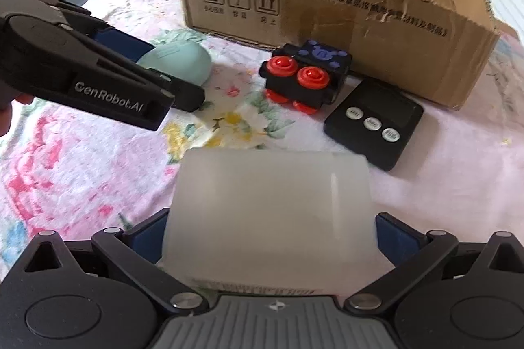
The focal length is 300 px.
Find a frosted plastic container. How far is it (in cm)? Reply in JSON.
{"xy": [274, 222], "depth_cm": 10.0}
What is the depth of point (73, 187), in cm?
16.0
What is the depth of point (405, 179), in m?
0.18
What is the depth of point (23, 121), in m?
0.19
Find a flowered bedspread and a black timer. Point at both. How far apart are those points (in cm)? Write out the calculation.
Flowered bedspread: pixel (480, 169), depth ≈ 18.1 cm
Black timer: pixel (376, 120), depth ≈ 19.3 cm
Offset across the image ≈ 8.6 cm
Depth offset = 19.3 - 18.1 = 1.2 cm
Distance = √(offset across the image² + depth offset²) = √(8.6² + 1.2²) = 8.7 cm
